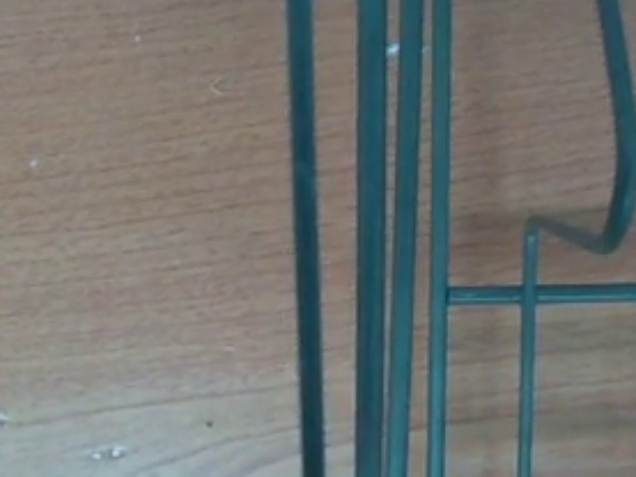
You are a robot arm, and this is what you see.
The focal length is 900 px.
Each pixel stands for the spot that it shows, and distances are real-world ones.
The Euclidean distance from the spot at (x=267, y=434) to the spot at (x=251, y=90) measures 7 cm.
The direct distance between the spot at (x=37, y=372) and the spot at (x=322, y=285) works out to 6 cm.
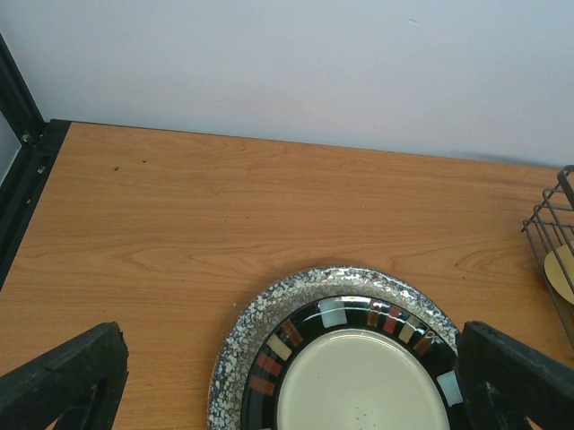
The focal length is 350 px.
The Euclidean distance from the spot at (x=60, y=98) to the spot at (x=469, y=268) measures 58 cm.
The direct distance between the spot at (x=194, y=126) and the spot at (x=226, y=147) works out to 6 cm.
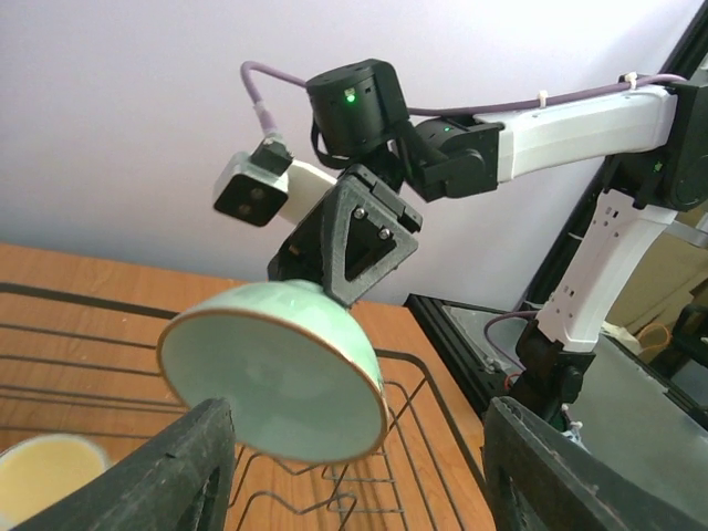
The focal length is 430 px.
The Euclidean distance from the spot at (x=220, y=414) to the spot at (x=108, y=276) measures 60 cm.
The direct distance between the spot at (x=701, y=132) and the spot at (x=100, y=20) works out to 67 cm.
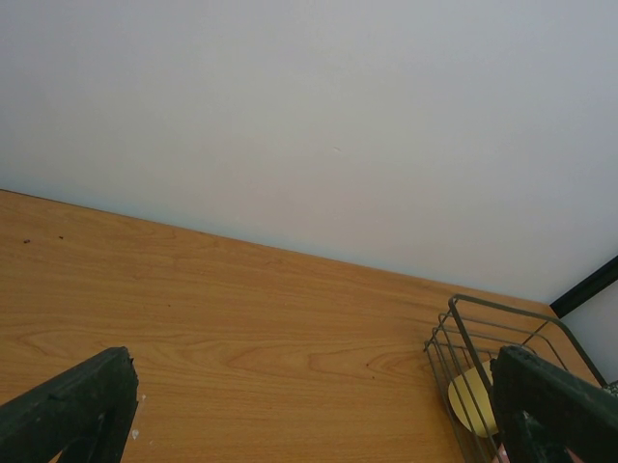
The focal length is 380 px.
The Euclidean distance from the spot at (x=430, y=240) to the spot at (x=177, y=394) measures 49 cm.
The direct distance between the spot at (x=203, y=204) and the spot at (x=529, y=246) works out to 63 cm.
